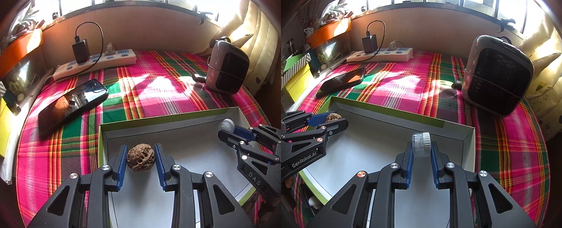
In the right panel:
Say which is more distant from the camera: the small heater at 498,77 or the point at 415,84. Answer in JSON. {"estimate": "point at 415,84"}
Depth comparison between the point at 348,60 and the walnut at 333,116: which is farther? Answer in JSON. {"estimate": "point at 348,60"}
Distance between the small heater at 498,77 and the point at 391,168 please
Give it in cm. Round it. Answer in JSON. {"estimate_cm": 18}
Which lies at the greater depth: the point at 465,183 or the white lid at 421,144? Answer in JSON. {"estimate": "white lid at 421,144"}
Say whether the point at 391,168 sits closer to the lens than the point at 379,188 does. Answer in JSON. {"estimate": false}
